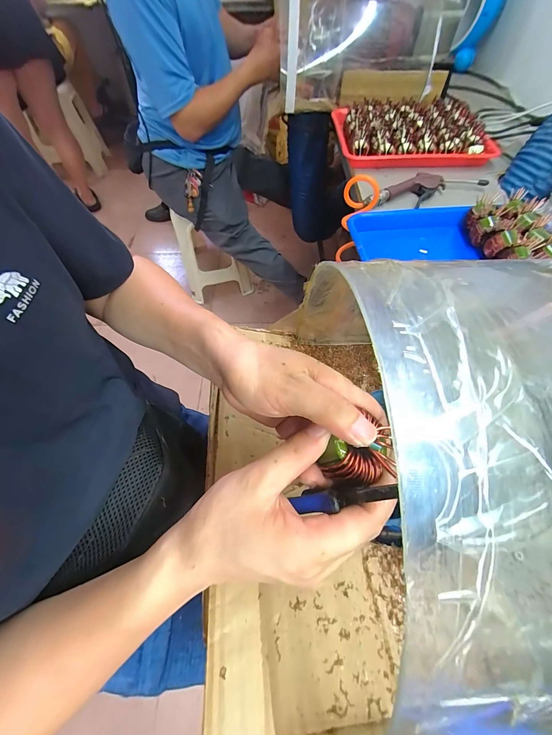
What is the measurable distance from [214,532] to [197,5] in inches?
41.78

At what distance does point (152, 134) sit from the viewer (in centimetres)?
85.5

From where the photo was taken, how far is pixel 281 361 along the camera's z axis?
0.640ft

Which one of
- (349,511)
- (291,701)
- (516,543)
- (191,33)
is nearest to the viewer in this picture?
(516,543)

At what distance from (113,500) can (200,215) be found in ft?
2.975

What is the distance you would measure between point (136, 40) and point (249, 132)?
1045mm

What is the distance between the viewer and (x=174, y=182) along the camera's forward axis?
2.950ft

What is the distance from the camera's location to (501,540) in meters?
0.086

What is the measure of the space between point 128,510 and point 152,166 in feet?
3.273

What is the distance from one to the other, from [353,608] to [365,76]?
1015mm

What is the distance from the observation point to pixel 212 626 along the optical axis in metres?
0.215

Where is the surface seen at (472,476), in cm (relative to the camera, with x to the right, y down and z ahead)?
(6.0, 3.3, 8.9)

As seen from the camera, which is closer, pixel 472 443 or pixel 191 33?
pixel 472 443

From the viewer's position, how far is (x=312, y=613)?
0.230m

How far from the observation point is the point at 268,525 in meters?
0.165

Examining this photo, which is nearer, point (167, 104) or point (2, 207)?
point (2, 207)

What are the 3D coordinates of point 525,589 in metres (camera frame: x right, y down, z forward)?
(0.074, 0.066, 0.085)

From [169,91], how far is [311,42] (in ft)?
1.202

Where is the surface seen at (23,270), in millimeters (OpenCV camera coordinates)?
(-163, -62, 186)

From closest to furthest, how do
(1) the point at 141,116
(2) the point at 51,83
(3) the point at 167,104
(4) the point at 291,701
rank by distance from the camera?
(4) the point at 291,701
(3) the point at 167,104
(1) the point at 141,116
(2) the point at 51,83

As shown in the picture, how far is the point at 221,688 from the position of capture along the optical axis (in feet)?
0.640

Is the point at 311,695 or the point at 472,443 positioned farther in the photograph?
the point at 311,695

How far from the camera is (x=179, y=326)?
0.270 meters
